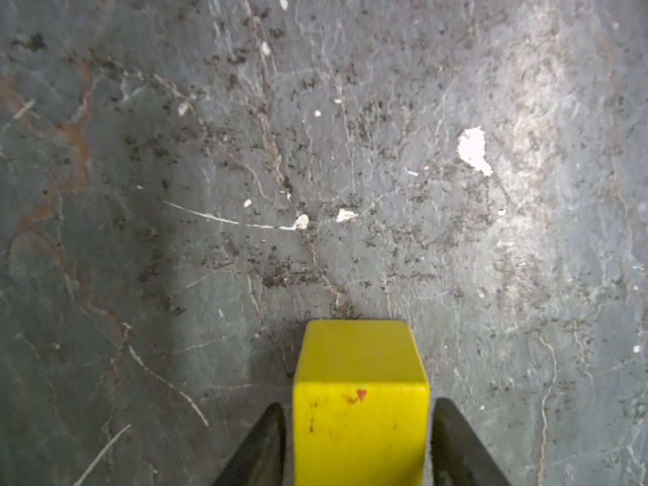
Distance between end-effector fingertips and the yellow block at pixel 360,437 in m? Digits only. 0.024
